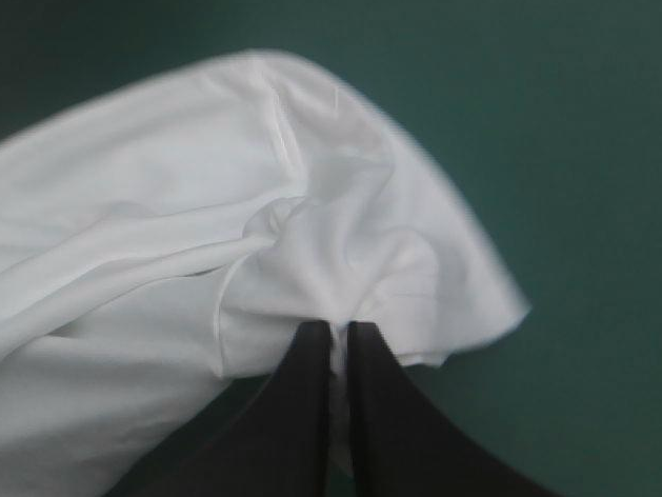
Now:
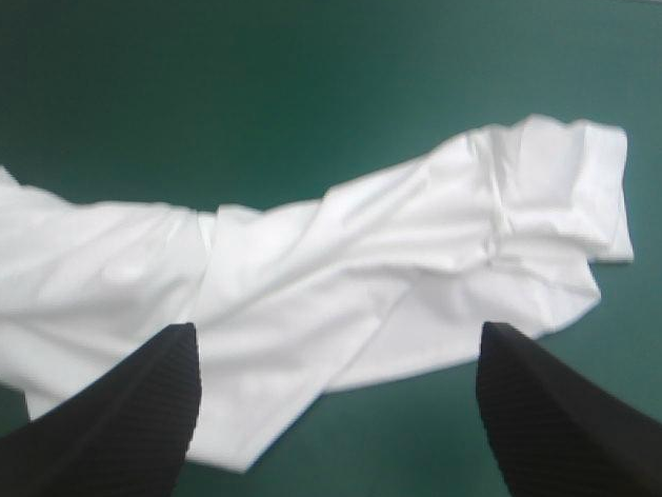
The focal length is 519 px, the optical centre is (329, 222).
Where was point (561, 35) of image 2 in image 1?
out of view
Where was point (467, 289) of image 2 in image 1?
[207, 166]
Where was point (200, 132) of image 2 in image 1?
out of view
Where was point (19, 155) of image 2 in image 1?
out of view
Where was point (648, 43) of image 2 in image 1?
out of view
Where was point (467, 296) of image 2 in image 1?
[209, 174]
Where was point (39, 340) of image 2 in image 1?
out of view
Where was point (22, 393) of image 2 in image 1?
out of view
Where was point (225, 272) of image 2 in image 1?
out of view
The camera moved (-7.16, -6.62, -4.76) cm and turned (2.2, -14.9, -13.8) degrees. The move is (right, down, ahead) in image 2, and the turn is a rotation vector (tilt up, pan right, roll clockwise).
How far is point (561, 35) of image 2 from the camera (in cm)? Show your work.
In image 1: out of view, so can't triangulate
Depth by eye ≈ 39.2 cm
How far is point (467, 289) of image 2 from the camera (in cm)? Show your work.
In image 1: (207, 166)
Lens distortion: small
With the camera's turn undone = (207, 166) rotated by (-2.2, 14.9, 13.8) degrees = (357, 176)
Parallax in y = 176 - 289 = -113 px
Pixels from centre = 176 - 222 = -46 px
Depth = (focal length * move down - pixels from centre * move ahead) / parallax = (519 * (-6.62) - (-46) * (-4.76)) / (-113) = (-3435.78 - 218.96) / (-113) = -3654.74 / (-113) = 32.3 cm
